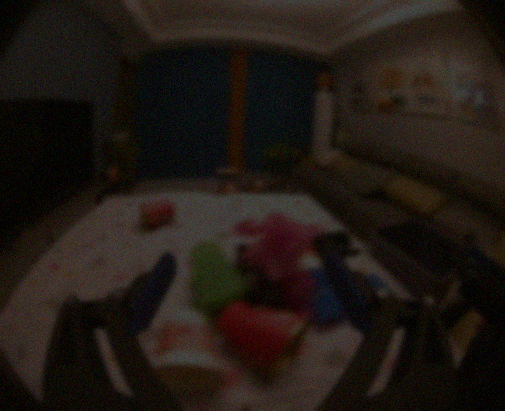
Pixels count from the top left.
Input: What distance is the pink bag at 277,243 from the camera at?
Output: 24.6cm
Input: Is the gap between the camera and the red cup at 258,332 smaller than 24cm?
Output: yes
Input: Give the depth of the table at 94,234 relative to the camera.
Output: 36.3cm
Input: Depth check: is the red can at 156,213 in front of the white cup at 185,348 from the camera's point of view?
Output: no
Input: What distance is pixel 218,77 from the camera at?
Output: 275.8cm
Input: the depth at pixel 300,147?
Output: 338.5cm
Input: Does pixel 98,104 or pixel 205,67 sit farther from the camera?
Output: pixel 205,67
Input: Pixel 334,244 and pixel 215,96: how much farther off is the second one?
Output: 255.6cm
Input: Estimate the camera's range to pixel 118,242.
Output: 35.2cm
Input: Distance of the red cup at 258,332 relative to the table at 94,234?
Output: 45.4cm
